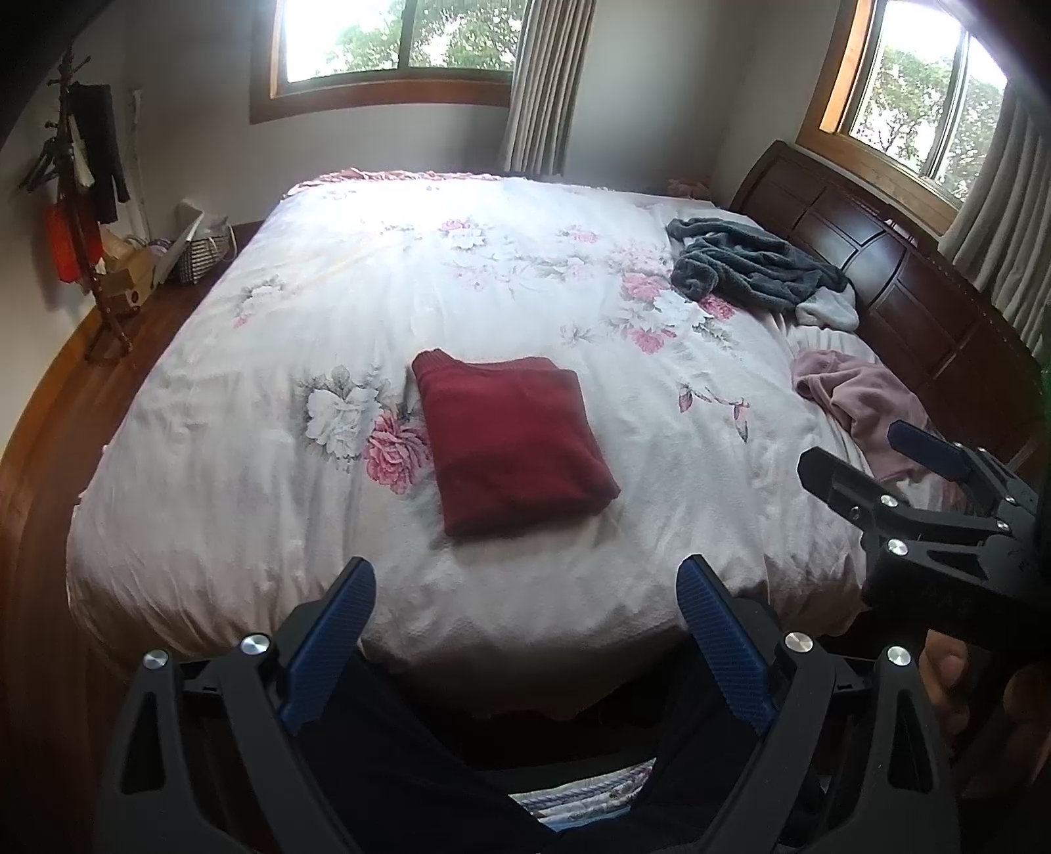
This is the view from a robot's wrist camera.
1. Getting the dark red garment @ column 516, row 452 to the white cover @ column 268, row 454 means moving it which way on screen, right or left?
Left
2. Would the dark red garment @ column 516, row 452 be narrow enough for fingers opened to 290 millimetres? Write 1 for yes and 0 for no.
1
